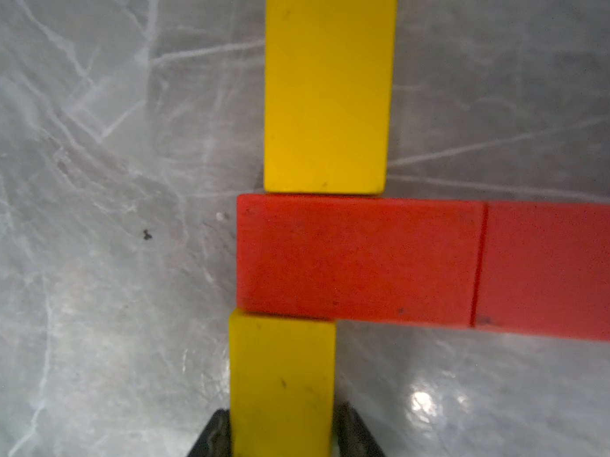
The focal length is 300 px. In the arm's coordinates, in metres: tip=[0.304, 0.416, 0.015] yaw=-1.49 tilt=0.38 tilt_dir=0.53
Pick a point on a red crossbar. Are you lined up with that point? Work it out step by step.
Red crossbar: pixel (356, 257)
Going straight down, the gripper lands at: (273, 428)
Offset right in the picture ≈ 0.022 m
Offset up in the picture ≈ 0.053 m
Picture right, in the arm's axes = (cos(yaw), sin(yaw)) = (cos(-1.49), sin(-1.49)) = (0.081, -0.997)
Picture up, in the arm's axes = (-sin(yaw), cos(yaw)) = (0.997, 0.081)
Move = offset right · picture right + offset up · picture up = 0.022 · (0.081, -0.997) + 0.053 · (0.997, 0.081) = (0.055, -0.018) m
New position = tip + move = (0.304, 0.416) + (0.055, -0.018) = (0.359, 0.398) m
Length of the move = √(0.055² + (-0.018)²) = 0.058 m
Lined up (within 0.02 m)? 0.058 ≥ 0.02, so no
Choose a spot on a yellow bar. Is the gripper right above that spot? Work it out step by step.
Yellow bar: pixel (281, 362)
Going straight down, the gripper lands at: (273, 428)
Offset right in the picture ≈ 0.004 m
Offset up in the picture ≈ 0.026 m
Picture right, in the arm's axes = (cos(yaw), sin(yaw)) = (cos(-1.49), sin(-1.49)) = (0.081, -0.997)
Picture up, in the arm's axes = (-sin(yaw), cos(yaw)) = (0.997, 0.081)
Move = offset right · picture right + offset up · picture up = 0.004 · (0.081, -0.997) + 0.026 · (0.997, 0.081) = (0.026, -0.002) m
New position = tip + move = (0.304, 0.416) + (0.026, -0.002) = (0.330, 0.414) m
Length of the move = √(0.026² + (-0.002)²) = 0.026 m
Lined up (within 0.02 m)? 0.026 ≥ 0.02, so no
